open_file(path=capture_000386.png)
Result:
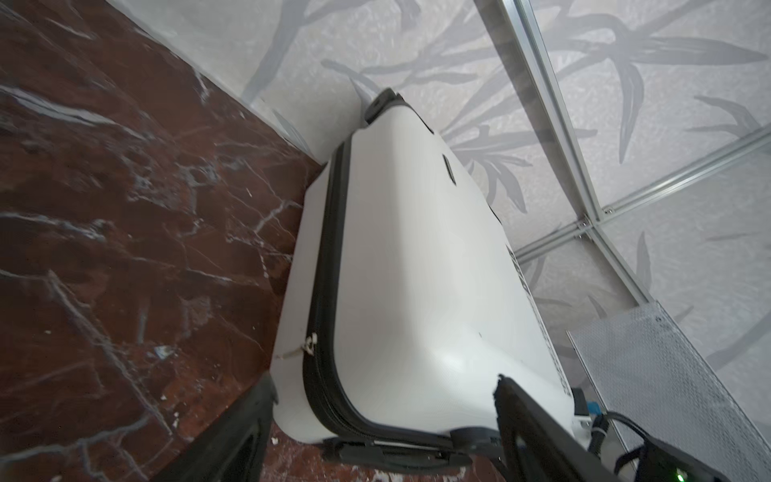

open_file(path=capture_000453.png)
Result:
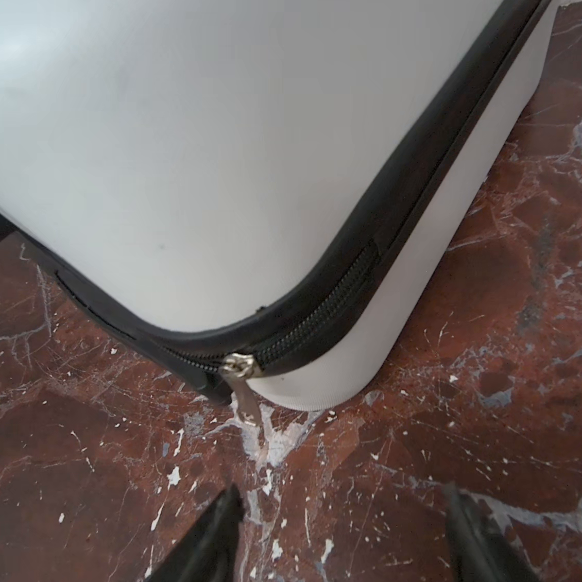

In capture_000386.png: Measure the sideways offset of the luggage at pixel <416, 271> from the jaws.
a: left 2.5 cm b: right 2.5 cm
b
